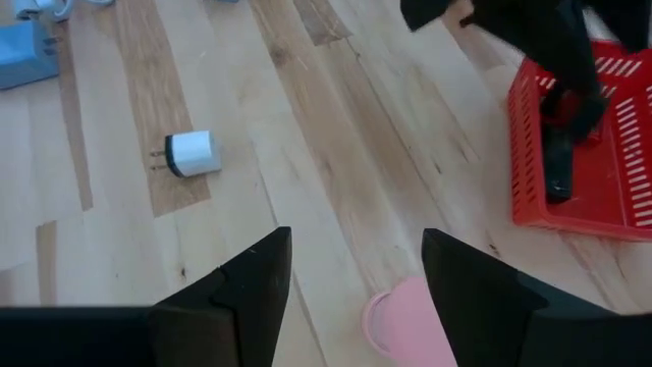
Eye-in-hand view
Question: To tap the white charger block at pixel (194, 158) on the edge nearest to the gripper, which edge should the gripper aim for, right or left as seen by the camera?
Answer: right

Question: Which way should the gripper drift, left or right, to steer clear of the red basket at pixel (607, 210)?
Answer: left

Question: Does hugging the right side of the frame give less or more clearance from the white charger block at pixel (194, 158) than hugging the left side?
Answer: more

